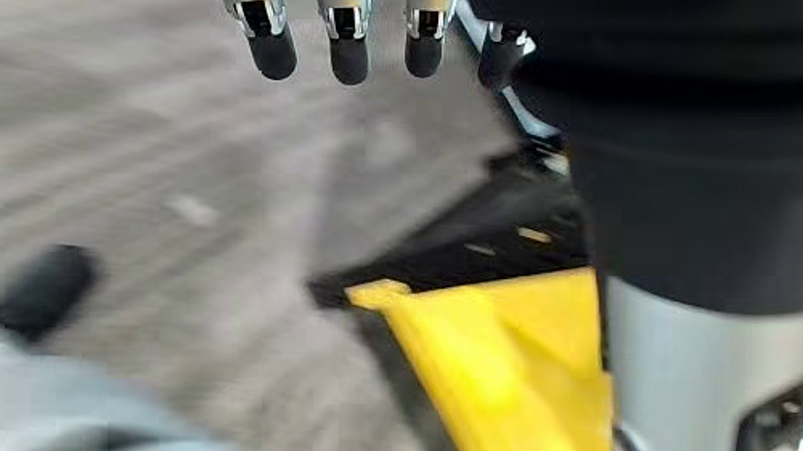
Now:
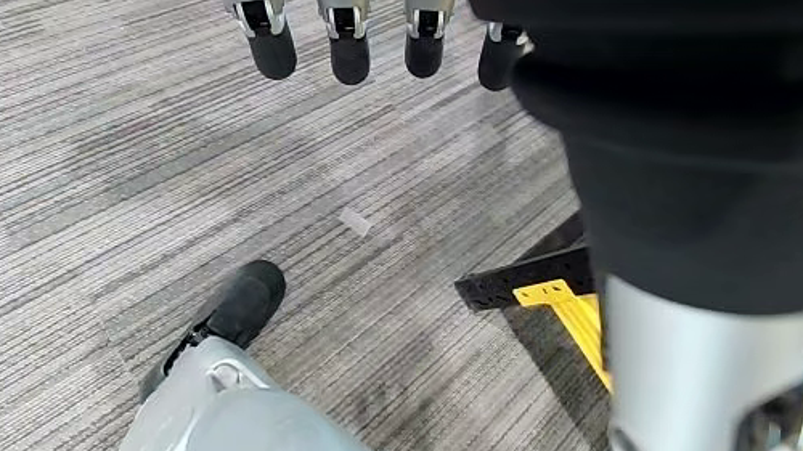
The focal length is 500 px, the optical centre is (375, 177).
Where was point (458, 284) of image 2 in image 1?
[306, 284]
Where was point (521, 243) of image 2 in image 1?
[372, 245]
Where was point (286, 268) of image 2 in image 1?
[99, 256]
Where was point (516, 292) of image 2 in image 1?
[348, 292]
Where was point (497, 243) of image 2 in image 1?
[348, 242]
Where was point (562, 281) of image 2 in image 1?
[392, 284]
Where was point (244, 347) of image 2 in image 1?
[33, 338]
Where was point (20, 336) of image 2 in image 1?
out of view
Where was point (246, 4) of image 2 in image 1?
on the gripper
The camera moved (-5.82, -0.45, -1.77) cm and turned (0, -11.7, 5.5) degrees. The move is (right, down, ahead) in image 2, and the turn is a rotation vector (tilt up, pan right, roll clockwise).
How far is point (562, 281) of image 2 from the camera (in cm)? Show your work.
In image 1: (392, 284)
Lens distortion: small
With the camera's turn undone = (392, 284) rotated by (0, 11.7, -5.5) degrees = (507, 280)
Shift in x = 507 - 562 = -55 px
Pixels from centre = 507 - 375 = 132 px
Depth = (focal length * move right - pixels from centre * move ahead) / shift = (500 * (-5.82) - 132 * (-1.77)) / (-55) = (-2910 - (-233.64)) / (-55) = -2676.36 / (-55) = 48.7 cm
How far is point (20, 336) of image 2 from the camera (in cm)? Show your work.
In image 1: out of view, so can't triangulate
Estimated depth ≈ 49.7 cm
